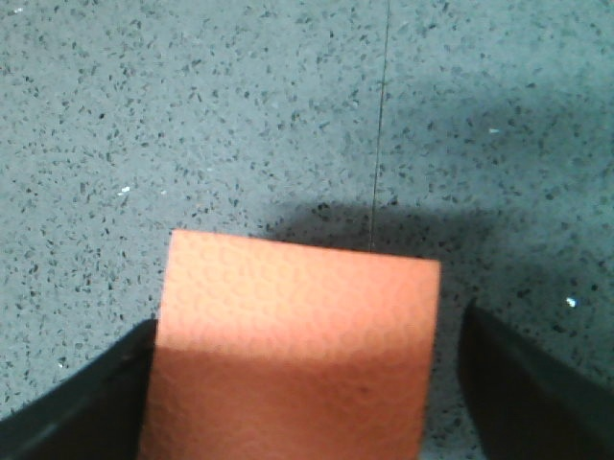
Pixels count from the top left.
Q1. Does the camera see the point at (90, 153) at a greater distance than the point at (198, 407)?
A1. yep

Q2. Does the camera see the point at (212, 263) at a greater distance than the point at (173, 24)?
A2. nope

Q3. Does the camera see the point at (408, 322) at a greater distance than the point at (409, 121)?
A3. nope

